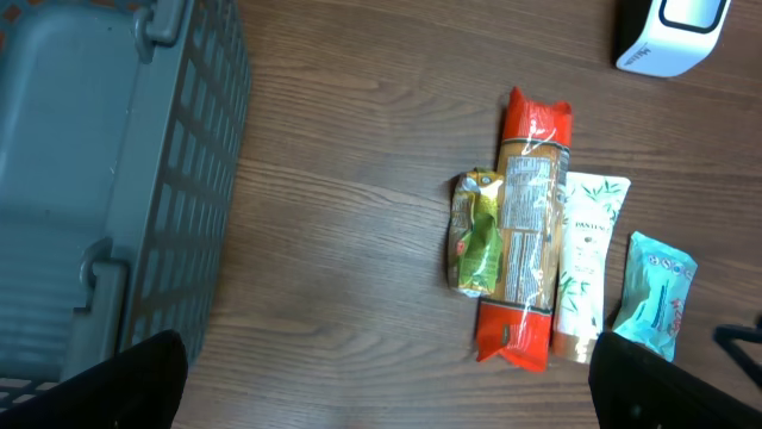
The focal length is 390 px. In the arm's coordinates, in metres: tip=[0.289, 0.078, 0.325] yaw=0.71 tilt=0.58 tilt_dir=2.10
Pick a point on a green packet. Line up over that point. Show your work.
Green packet: at (474, 249)
Where the gripper would land: (344, 281)
Gap right in the image ~ 0.128 m
Gap up in the image ~ 0.035 m
Image right, in the arm's axes = (cos(yaw), sin(yaw)) = (cos(0.71), sin(0.71)) = (0.758, 0.652)
Image up, in the arm's axes = (-sin(yaw), cos(yaw)) = (-0.652, 0.758)
Move = gap right * image right + gap up * image up = 0.128 * (0.758, 0.652) + 0.035 * (-0.652, 0.758) = (0.074, 0.110) m
Target = tip + move = (0.289, 0.078) + (0.074, 0.110) = (0.363, 0.188) m
Length of the move = sqrt(0.074**2 + 0.110**2) = 0.133 m
Lined up to begin with (within 0.02 m)? 0.133 >= 0.02, so no
